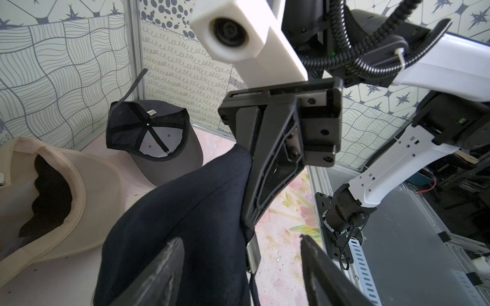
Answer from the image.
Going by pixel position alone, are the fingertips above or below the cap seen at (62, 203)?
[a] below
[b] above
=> a
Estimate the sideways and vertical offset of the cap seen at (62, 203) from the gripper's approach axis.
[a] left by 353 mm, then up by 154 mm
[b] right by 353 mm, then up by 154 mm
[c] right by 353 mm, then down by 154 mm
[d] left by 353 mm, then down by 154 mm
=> d
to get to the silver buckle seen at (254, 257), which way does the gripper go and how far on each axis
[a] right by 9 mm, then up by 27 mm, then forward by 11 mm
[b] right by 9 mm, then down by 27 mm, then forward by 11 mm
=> b
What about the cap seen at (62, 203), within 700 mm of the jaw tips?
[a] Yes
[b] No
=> a
